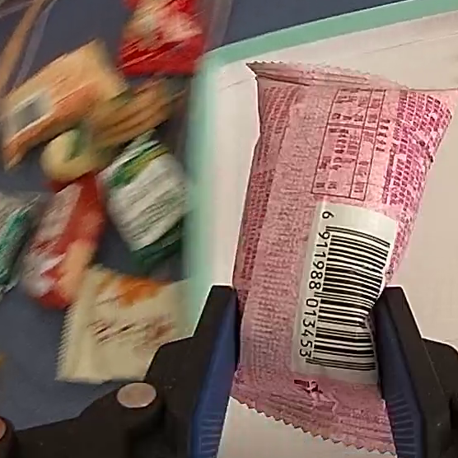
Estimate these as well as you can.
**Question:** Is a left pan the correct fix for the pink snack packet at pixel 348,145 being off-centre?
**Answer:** no

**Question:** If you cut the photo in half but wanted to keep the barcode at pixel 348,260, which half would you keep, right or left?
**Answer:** right

